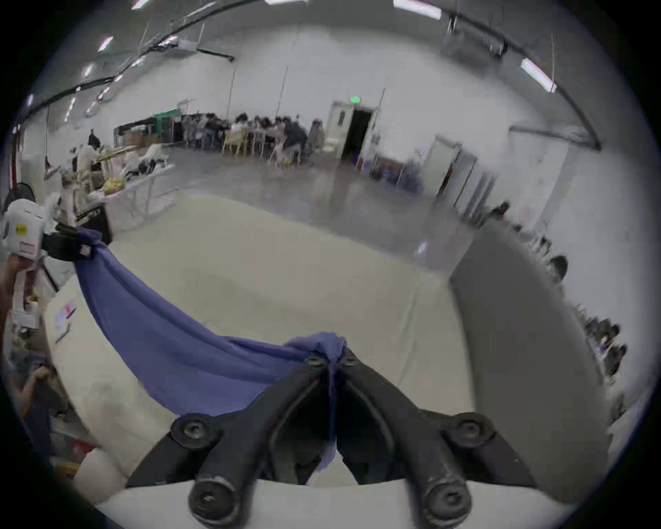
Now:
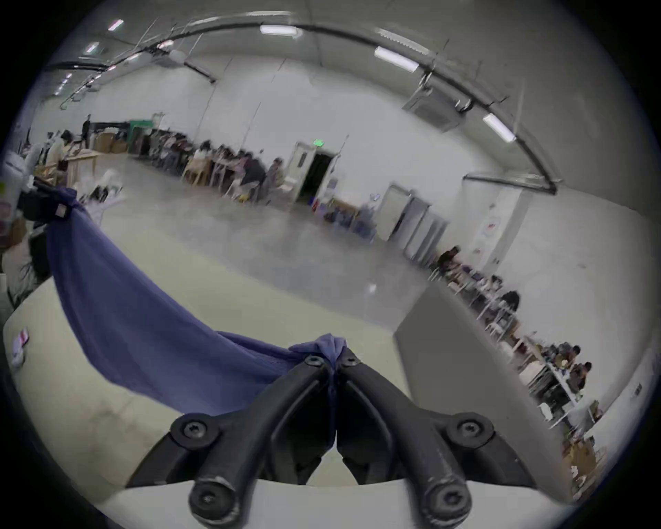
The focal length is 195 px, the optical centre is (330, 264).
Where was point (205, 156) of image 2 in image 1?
[242, 128]
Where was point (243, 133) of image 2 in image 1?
[275, 102]
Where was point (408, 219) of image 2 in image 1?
[456, 173]
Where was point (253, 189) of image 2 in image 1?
[295, 152]
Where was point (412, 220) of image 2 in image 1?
[460, 174]
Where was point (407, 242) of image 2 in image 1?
[457, 197]
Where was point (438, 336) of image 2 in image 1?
[498, 271]
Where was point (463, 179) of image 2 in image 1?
[509, 130]
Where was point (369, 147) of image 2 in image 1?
[408, 100]
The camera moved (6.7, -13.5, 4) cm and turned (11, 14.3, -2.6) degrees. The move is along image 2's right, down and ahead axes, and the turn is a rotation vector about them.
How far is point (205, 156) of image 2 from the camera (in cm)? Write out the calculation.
Match in image 1: (242, 128)
Lens distortion: too large to triangulate
Depth by eye: about 377.5 cm
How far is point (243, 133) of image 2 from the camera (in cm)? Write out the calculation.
Match in image 1: (275, 102)
Lens distortion: too large to triangulate
Depth by eye: about 554.6 cm
